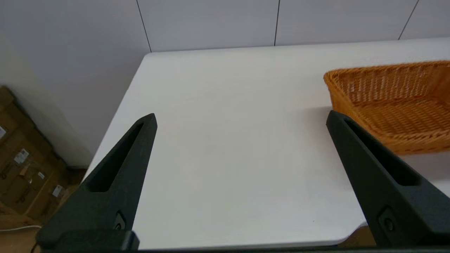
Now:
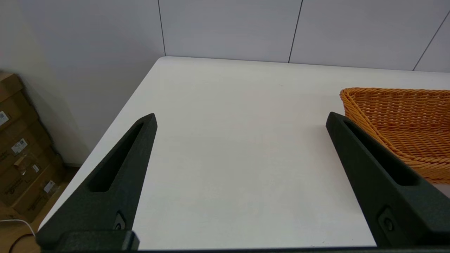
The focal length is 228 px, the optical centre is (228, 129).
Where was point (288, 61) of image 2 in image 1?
[274, 43]
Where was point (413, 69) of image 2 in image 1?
[399, 38]
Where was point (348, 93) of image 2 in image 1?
[332, 76]
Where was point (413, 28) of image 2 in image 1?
out of view
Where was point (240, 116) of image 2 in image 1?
[231, 108]
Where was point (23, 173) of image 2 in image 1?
[30, 181]
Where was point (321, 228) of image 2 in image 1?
[312, 207]
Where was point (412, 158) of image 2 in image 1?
[391, 136]
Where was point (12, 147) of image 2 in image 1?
[15, 158]
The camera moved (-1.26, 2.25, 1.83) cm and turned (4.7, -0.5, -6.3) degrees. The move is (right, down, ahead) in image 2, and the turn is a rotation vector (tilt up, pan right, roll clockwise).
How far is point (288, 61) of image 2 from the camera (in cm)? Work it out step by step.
In image 1: (274, 43)
Lens distortion: small
Without the rotation = (274, 43) rotated by (-4.7, 0.5, 6.3) degrees = (283, 69)
Parallax in y = 69 - 61 = 8 px, too small to triangulate
Depth by eye ≈ 69.0 cm
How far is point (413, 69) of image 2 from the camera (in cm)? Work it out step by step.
In image 1: (399, 38)
Lens distortion: small
Without the rotation = (399, 38) rotated by (-4.7, 0.5, 6.3) degrees = (406, 77)
Parallax in y = 77 - 69 = 8 px, too small to triangulate
Depth by eye ≈ 71.2 cm
